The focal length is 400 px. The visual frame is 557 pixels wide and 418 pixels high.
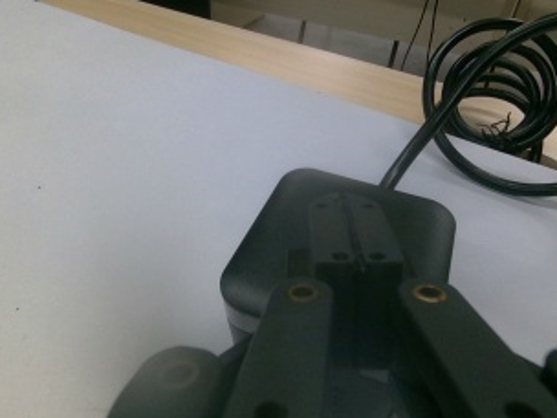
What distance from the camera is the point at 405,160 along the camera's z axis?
0.180 meters

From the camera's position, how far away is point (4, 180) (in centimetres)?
22.7

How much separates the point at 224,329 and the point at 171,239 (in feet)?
0.182

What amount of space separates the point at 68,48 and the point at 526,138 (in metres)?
0.354

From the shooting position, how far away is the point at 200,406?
0.050m

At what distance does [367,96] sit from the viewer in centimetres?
31.5

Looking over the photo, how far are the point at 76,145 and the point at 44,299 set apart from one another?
108mm

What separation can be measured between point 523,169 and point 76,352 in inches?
9.48

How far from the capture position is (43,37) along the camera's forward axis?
1.149 feet

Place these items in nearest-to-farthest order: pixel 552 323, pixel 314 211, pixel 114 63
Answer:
pixel 314 211 < pixel 552 323 < pixel 114 63

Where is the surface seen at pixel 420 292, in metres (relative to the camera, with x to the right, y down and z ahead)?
(0.026, 0.015, 0.070)

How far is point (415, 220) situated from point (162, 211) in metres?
0.132

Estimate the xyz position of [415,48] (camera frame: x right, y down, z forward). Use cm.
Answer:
(50.0, -58.7, 141.5)

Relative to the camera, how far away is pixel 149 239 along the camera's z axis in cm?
19.4

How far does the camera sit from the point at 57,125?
26.2 cm

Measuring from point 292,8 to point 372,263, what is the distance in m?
1.546

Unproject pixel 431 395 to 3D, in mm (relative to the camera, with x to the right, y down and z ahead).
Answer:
(25, 30, 62)

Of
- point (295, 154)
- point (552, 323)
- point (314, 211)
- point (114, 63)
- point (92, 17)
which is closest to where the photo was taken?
point (314, 211)

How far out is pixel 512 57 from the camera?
0.256 meters

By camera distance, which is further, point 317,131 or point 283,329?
point 317,131

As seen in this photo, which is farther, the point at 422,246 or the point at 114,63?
the point at 114,63

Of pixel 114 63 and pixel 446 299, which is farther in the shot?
pixel 114 63

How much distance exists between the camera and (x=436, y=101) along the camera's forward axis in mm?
300
